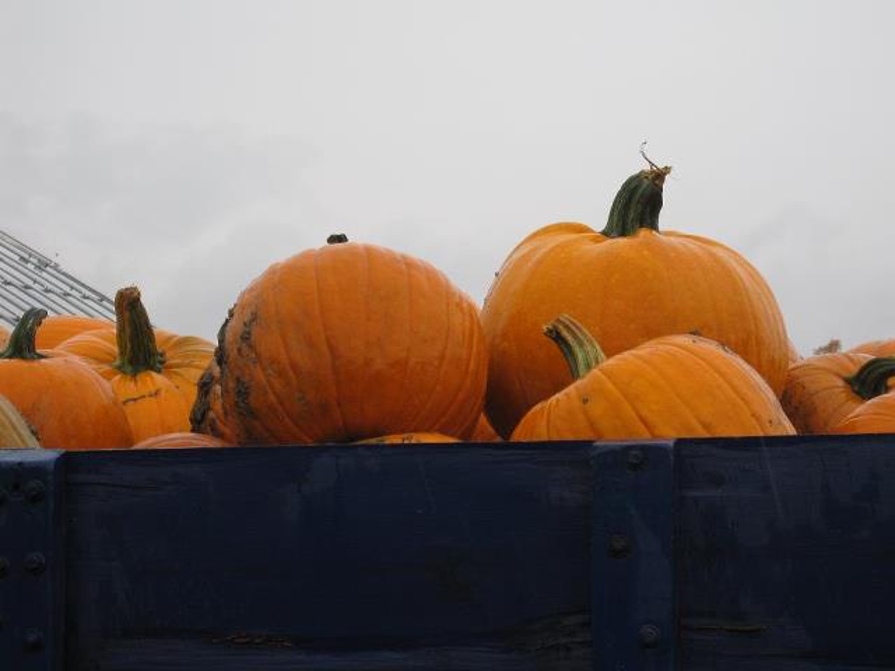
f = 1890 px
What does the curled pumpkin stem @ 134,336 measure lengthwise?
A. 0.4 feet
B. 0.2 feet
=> A
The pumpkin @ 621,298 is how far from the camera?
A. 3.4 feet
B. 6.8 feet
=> B
